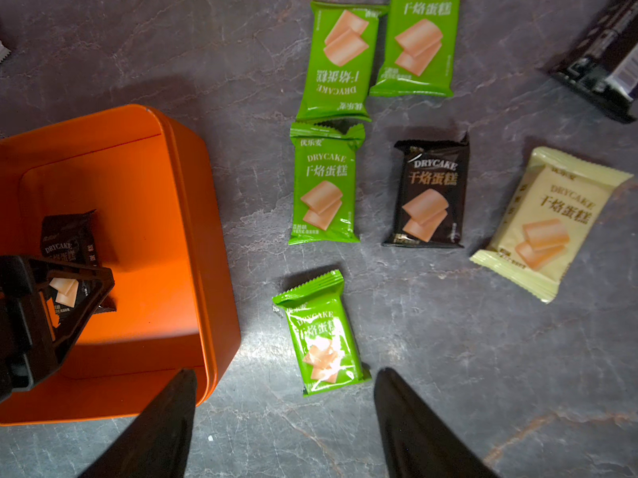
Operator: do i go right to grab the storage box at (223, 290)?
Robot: no
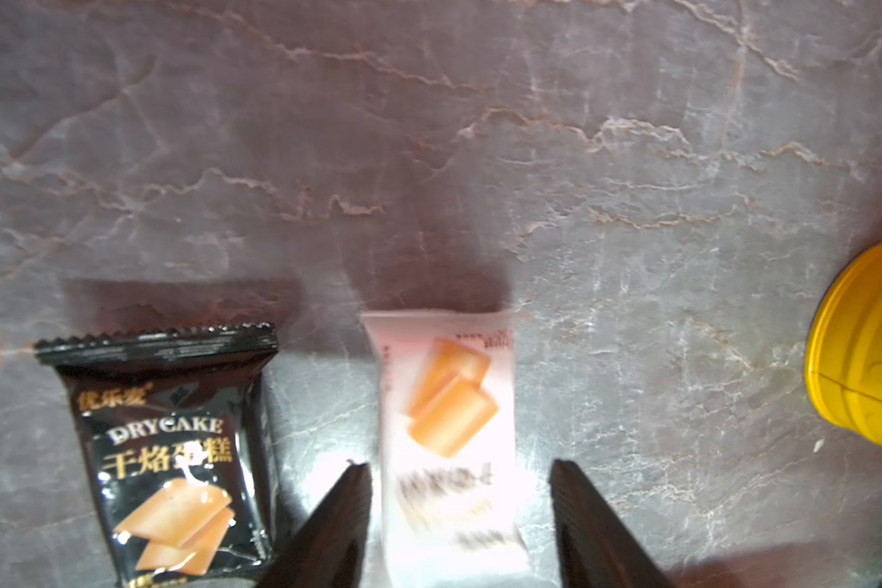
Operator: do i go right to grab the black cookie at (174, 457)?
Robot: no
